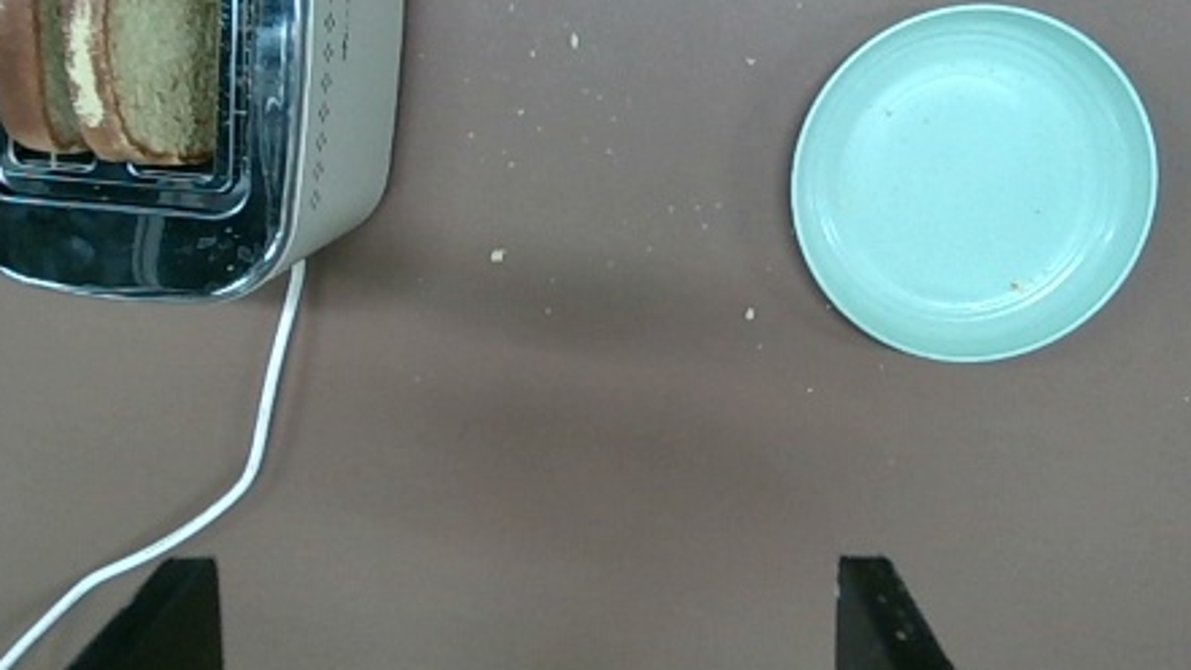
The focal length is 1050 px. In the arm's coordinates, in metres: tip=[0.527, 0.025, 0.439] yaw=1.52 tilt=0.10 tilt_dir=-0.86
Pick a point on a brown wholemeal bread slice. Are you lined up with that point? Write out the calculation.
Brown wholemeal bread slice: pixel (141, 28)
Spot straight below the gripper: (638, 165)
Gap right in the image ≈ -0.184 m
Gap up in the image ≈ 0.085 m
Image right, in the arm's axes = (cos(yaw), sin(yaw)) = (cos(1.52), sin(1.52)) = (0.051, 0.999)
Image up, in the arm's axes = (-sin(yaw), cos(yaw)) = (-0.999, 0.051)
Move = gap right · image right + gap up · image up = -0.184 · (0.051, 0.999) + 0.085 · (-0.999, 0.051) = (-0.094, -0.179) m
Goal = tip + move = (0.527, 0.025) + (-0.094, -0.179) = (0.433, -0.154) m
Length of the move = √((-0.094)² + (-0.179)²) = 0.202 m
Lined up (within 0.02 m)? 0.202 ≥ 0.02, so no
